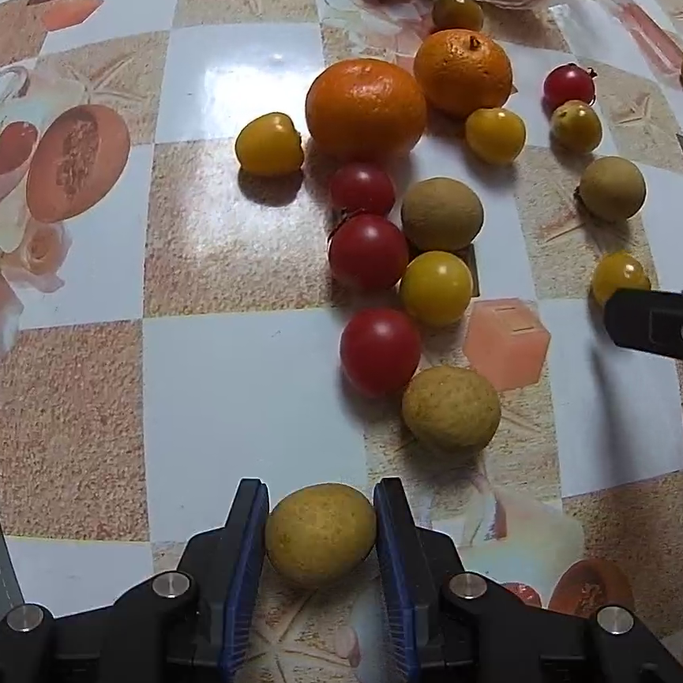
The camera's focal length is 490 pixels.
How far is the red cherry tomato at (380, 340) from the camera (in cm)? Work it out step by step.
True size: about 2.3 cm
Edge pixels: (380, 308), (380, 395)
Size in pixels = 395 - 308 = 87 px
Distance from the camera = focal length * true size / size in pixels = 490 * 2.3 / 87 = 13.0 cm
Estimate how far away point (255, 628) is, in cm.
12.5
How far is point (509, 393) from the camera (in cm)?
14.5
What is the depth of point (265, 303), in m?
0.144
